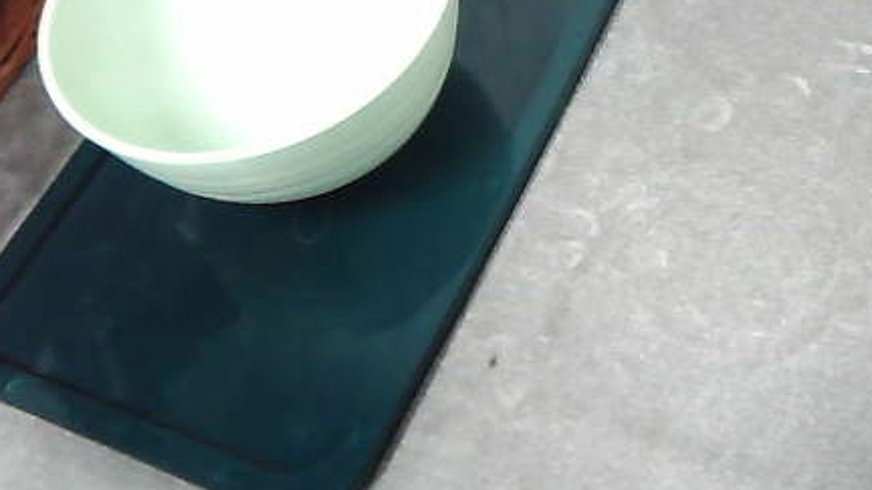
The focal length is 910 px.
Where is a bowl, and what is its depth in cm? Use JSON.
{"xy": [249, 45], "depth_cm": 33.1}
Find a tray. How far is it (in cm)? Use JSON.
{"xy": [245, 347], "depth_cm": 29.9}
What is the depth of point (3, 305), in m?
0.32
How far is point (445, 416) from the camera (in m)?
0.28
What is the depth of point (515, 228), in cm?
30.9
